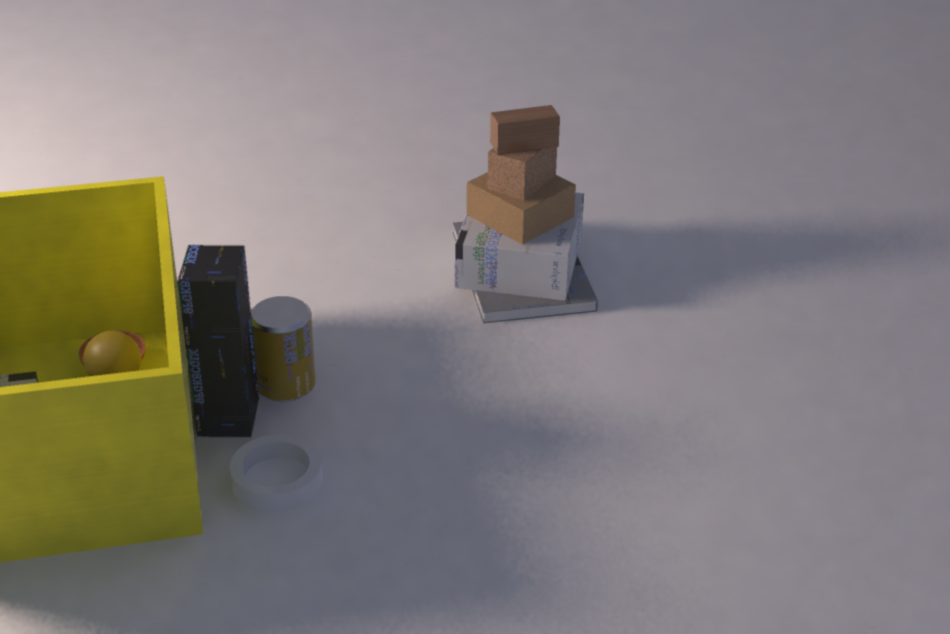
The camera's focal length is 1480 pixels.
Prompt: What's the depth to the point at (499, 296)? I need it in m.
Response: 1.95

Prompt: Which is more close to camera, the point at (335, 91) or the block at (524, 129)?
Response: block at (524, 129)

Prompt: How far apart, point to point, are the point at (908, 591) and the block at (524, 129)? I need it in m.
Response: 0.74

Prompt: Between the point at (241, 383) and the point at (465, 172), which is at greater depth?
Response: point at (465, 172)

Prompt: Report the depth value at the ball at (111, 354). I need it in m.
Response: 1.74

